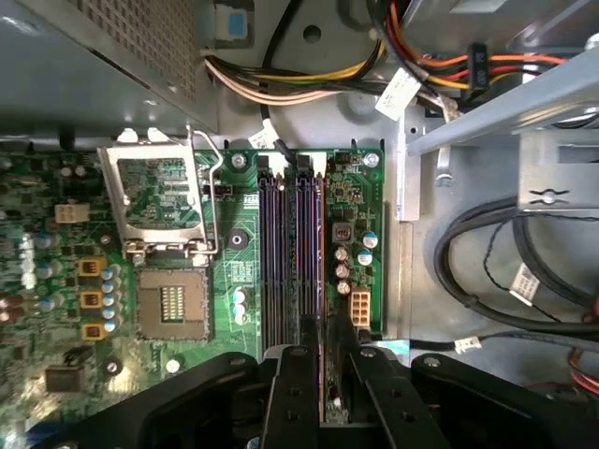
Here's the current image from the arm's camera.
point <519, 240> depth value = 7.5 inches.
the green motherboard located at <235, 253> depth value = 8.1 inches.
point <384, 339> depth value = 8.6 inches.
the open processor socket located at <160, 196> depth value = 8.0 inches.
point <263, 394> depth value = 4.1 inches.
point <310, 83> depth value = 7.8 inches.
